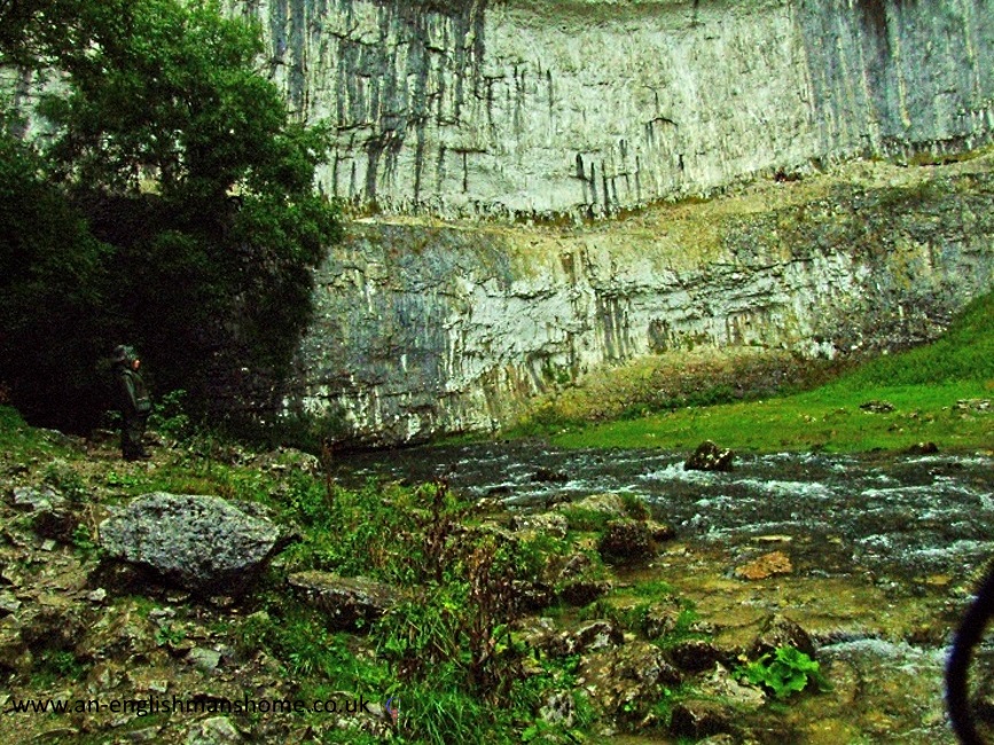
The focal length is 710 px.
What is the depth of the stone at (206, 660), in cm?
607.0
